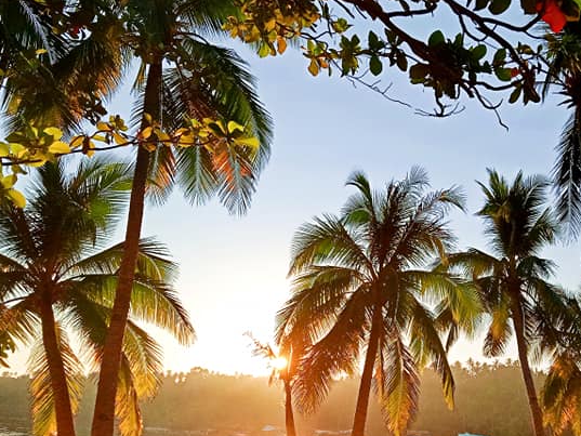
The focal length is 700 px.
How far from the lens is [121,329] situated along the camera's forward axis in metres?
13.2

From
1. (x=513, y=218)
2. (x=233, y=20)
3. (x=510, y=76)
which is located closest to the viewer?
(x=510, y=76)

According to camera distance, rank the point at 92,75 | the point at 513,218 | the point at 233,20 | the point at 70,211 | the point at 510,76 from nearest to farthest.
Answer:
the point at 510,76 → the point at 233,20 → the point at 92,75 → the point at 70,211 → the point at 513,218

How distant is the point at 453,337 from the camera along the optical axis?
21533 millimetres

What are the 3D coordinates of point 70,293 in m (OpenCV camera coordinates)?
(-4.65, 1.63, 15.55)

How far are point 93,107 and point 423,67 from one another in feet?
6.49

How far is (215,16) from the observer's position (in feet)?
46.3

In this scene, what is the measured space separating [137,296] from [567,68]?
1499cm

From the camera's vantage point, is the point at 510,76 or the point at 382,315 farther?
the point at 382,315

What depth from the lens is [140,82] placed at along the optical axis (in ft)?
49.7

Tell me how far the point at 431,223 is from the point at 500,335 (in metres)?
6.79

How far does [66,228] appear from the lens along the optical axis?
15.2m

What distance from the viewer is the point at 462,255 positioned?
20.8 m

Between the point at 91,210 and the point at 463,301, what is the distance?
30.3ft

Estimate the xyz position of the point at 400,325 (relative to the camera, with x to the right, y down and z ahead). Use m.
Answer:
(2.77, 2.68, 17.17)

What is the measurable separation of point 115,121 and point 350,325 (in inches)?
531

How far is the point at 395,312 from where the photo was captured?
1688 cm

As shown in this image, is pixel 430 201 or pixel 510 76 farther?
pixel 430 201

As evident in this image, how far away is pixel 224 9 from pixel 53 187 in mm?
5303

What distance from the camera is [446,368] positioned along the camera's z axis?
17377 millimetres

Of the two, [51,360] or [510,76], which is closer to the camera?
[510,76]

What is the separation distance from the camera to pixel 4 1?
9487mm

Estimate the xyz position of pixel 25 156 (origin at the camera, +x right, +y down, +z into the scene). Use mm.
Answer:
(-1039, -243, 2910)
